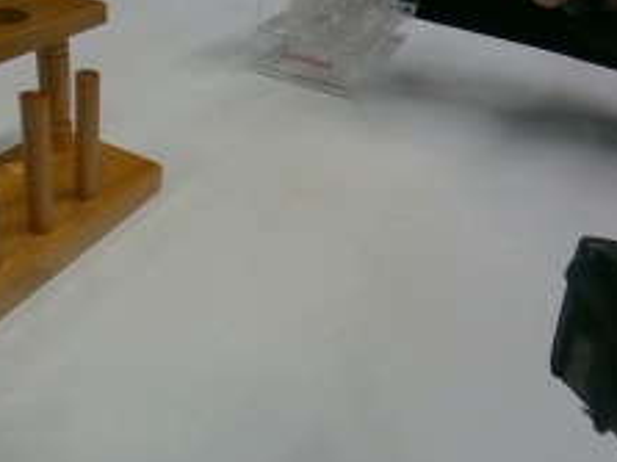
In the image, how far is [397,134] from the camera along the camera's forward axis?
0.40 m

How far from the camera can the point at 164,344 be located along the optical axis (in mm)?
214

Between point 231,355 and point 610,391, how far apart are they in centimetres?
15.0

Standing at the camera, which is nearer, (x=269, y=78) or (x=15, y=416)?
(x=15, y=416)

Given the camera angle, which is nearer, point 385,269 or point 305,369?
point 305,369

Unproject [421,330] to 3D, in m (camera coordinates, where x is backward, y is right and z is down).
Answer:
(-0.249, 0.043, 0.039)

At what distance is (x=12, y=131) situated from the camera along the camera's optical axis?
0.31 metres

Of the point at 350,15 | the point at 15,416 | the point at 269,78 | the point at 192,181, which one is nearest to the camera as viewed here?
the point at 15,416

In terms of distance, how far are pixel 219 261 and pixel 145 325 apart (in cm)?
5.0

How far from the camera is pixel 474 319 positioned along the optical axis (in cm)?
26.1

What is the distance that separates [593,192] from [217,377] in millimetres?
263

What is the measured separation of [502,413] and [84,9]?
22.4cm

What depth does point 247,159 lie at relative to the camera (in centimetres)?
33.7

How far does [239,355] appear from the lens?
218 millimetres

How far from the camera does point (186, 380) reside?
204mm

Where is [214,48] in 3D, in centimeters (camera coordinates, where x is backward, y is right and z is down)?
(-46.7, -7.4, -14.3)

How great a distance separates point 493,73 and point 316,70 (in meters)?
0.17

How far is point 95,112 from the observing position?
228mm

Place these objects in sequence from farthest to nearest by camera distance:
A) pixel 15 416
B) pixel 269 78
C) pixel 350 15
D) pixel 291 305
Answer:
1. pixel 269 78
2. pixel 350 15
3. pixel 291 305
4. pixel 15 416

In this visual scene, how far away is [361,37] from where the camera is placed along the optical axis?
411 millimetres

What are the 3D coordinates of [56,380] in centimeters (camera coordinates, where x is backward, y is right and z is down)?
(-19.1, -8.5, 5.1)

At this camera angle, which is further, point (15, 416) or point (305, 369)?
point (305, 369)

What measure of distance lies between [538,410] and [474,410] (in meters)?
0.02
